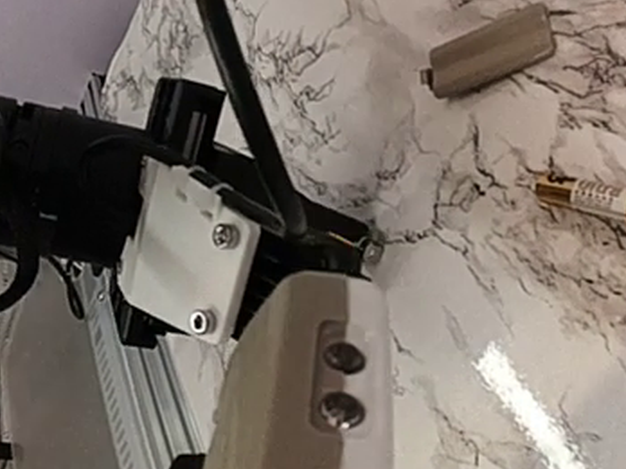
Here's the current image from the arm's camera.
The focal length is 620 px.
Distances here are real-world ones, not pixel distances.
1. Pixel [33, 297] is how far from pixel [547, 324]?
Roughly 77.9 cm.
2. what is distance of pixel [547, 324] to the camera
Roughly 20.1 cm.
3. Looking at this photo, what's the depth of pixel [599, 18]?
Roughly 19.6 cm.
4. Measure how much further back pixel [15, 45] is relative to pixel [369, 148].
Roughly 38.8 cm.
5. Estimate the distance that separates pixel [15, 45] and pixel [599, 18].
Roughly 69.3 cm.
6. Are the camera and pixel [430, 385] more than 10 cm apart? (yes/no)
Yes.
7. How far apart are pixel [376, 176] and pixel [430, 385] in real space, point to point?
Roughly 9.9 cm.
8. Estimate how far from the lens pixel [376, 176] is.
Roughly 28.4 cm.
